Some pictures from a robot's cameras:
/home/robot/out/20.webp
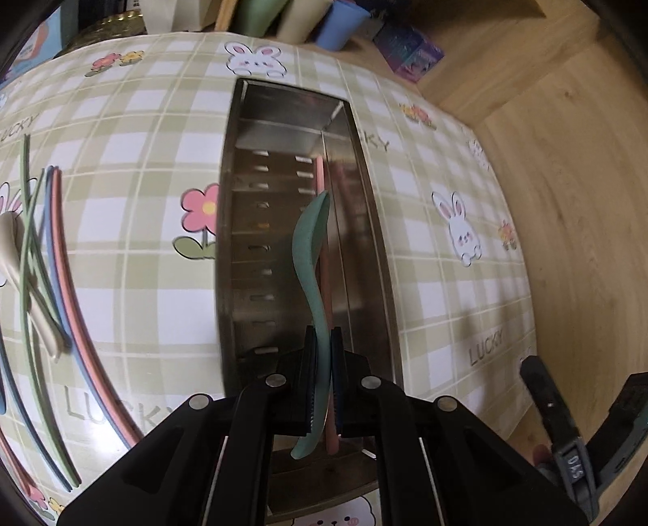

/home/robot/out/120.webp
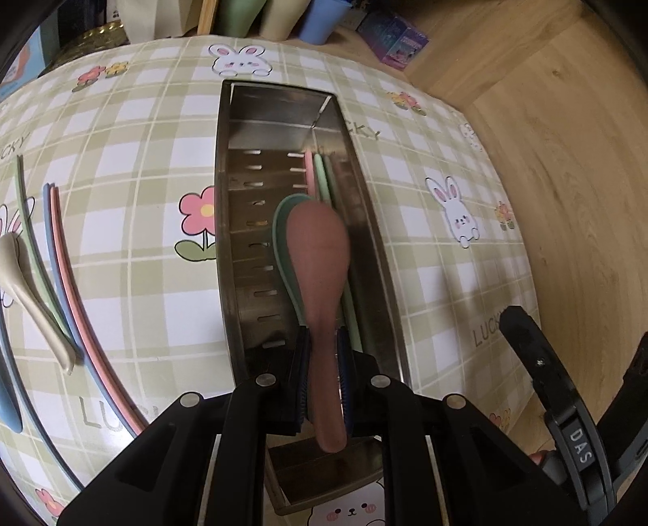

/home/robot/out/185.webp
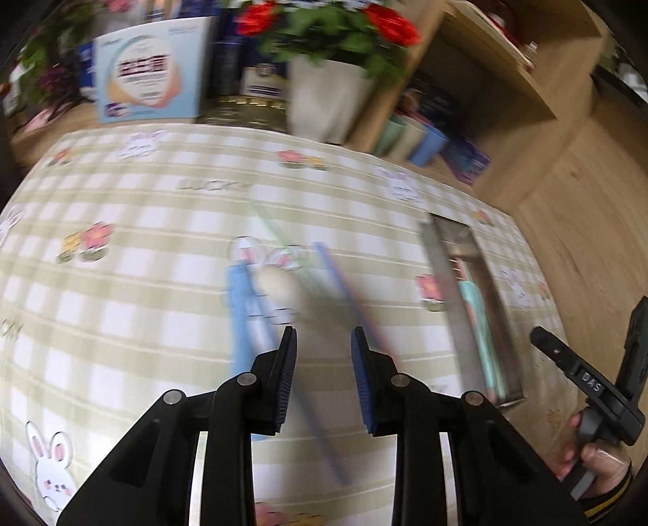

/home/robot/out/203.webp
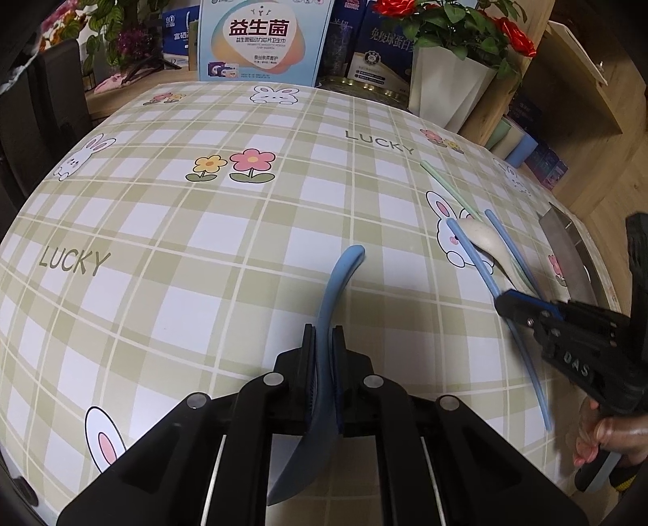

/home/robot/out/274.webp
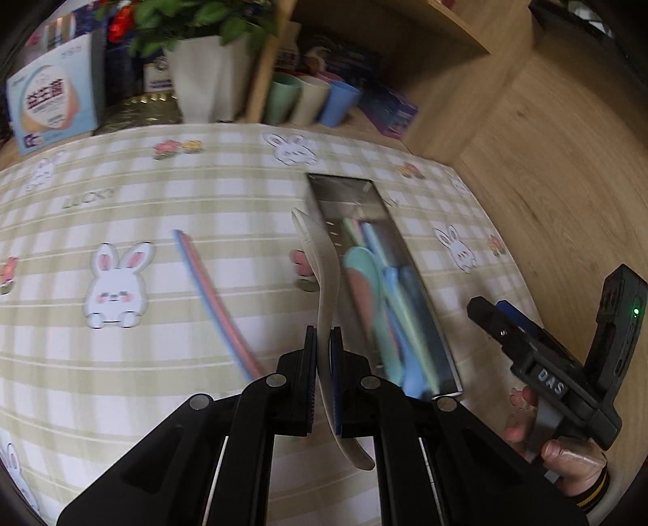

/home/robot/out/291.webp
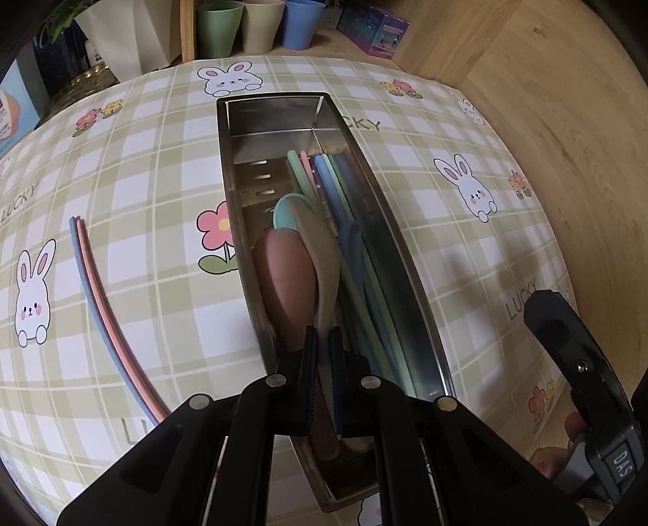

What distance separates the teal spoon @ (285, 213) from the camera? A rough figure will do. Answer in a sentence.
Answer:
That's 156 mm.
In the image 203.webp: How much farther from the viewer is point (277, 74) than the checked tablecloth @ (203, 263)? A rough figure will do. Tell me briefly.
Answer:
Just about 257 mm.
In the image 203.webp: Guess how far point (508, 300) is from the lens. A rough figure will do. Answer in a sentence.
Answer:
I'd estimate 154 mm.
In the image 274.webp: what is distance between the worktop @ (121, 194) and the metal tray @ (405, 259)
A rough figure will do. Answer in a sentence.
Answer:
I'd say 349 mm.
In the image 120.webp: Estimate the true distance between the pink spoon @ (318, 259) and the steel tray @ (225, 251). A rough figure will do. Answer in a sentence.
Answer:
It comes to 48 mm.
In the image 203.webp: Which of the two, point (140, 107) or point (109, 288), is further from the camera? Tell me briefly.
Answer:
Point (140, 107), by depth.
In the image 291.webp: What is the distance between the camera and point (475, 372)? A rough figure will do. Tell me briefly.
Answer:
About 170 mm.
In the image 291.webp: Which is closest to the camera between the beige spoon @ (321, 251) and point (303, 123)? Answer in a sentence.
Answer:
The beige spoon @ (321, 251) is in front.
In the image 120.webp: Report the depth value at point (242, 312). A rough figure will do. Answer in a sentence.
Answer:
The camera is 144 mm from point (242, 312).
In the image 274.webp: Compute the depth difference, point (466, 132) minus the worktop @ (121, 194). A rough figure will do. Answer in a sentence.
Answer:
The gap is 271 mm.
